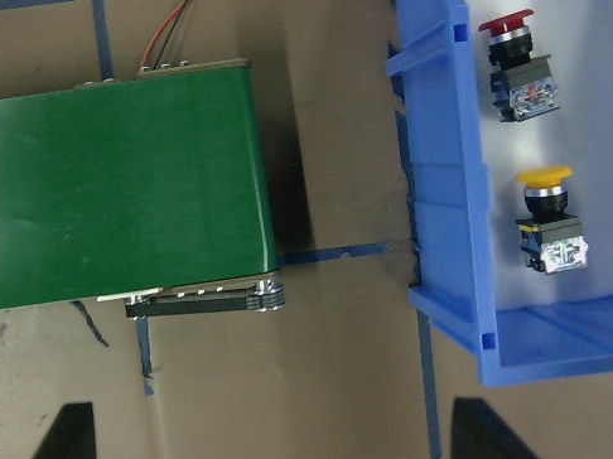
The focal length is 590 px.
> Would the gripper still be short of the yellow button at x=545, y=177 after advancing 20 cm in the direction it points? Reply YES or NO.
YES
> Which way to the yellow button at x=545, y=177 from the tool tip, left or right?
right
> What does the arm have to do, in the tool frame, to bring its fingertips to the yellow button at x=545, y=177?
22.3 cm right / 4.5 cm up / 28.2 cm forward
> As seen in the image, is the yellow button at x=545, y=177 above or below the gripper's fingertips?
above
